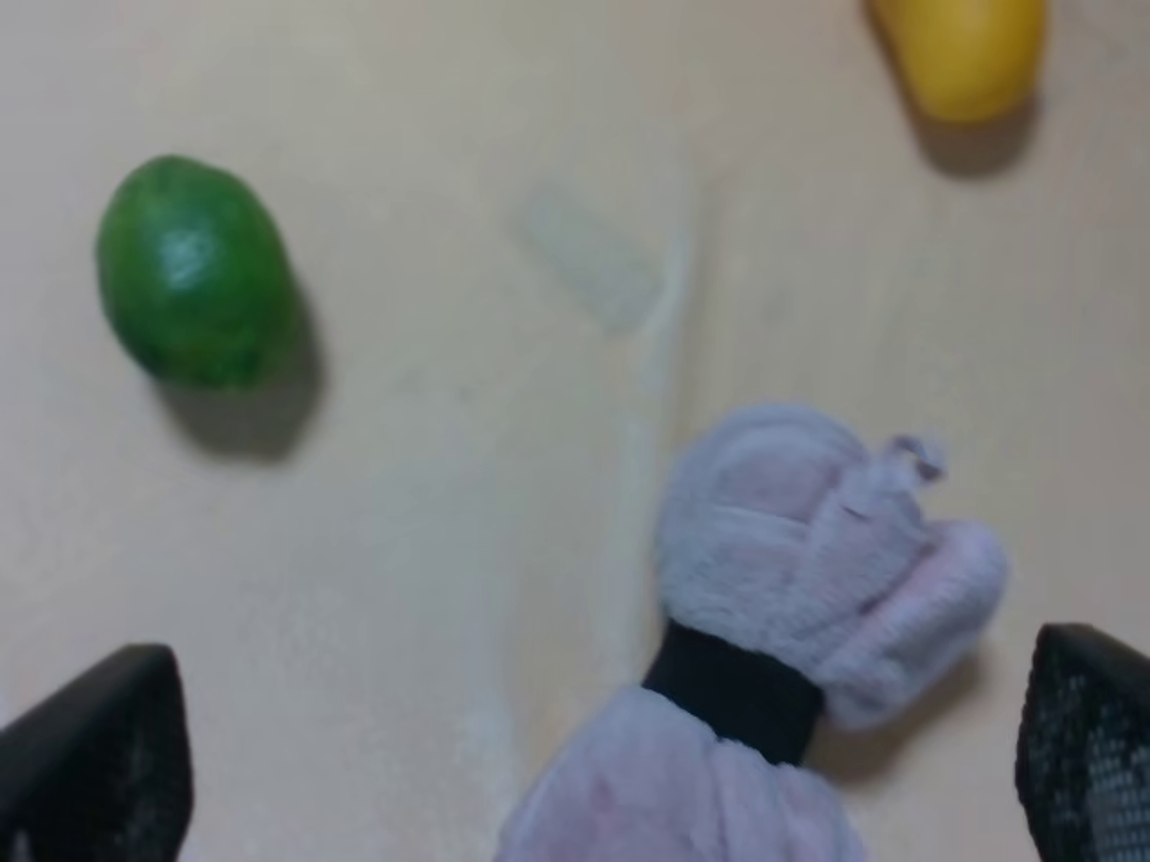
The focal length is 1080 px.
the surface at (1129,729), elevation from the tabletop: 29.2 centimetres.
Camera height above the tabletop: 38.7 centimetres.
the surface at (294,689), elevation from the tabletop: 0.0 centimetres.
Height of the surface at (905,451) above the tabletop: 8.1 centimetres.
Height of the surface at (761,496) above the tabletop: 7.6 centimetres.
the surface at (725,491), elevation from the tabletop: 7.3 centimetres.
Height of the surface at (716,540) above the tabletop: 7.5 centimetres.
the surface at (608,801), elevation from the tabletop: 7.3 centimetres.
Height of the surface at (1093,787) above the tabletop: 28.4 centimetres.
